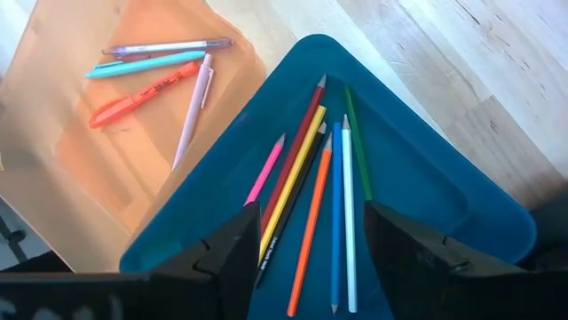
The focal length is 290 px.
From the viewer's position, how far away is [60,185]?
1.086 ft

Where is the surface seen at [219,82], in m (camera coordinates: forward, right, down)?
(0.273, -0.061, -0.076)

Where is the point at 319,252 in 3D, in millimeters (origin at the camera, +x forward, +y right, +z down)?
(261, 32, 82)

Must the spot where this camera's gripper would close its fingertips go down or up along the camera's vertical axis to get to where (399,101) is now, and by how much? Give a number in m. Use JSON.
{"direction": "up", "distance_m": 0.055}

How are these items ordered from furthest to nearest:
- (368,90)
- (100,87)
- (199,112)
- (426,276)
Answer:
(100,87), (199,112), (368,90), (426,276)

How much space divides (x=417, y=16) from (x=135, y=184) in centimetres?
31.3

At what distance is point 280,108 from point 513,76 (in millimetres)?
181

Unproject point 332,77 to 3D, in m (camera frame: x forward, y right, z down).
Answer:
(0.243, 0.041, -0.071)

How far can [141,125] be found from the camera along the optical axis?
0.988ft

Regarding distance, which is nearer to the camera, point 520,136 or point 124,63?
point 520,136

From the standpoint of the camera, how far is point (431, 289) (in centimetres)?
6.4

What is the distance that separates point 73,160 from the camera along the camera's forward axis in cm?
33.0

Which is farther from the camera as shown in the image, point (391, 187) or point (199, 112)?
point (199, 112)

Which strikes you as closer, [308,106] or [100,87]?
[308,106]

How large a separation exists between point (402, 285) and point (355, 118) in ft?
0.585

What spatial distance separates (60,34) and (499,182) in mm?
455

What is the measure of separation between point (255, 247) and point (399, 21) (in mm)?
222

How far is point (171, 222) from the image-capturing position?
254 millimetres

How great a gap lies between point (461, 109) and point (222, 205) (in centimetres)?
22.5

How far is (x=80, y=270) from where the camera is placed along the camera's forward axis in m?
0.258

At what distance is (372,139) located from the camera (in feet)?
0.794

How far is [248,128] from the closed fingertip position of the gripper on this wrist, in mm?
142

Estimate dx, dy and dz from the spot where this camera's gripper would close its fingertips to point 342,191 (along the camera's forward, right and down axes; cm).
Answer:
(13.8, 4.0, 0.7)

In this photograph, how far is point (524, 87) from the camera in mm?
213

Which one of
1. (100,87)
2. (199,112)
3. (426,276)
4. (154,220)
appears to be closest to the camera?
(426,276)

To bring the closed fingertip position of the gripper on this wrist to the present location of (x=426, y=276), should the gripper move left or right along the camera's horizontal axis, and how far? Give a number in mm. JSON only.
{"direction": "right", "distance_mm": 22}

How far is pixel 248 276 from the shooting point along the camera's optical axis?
8.3 cm
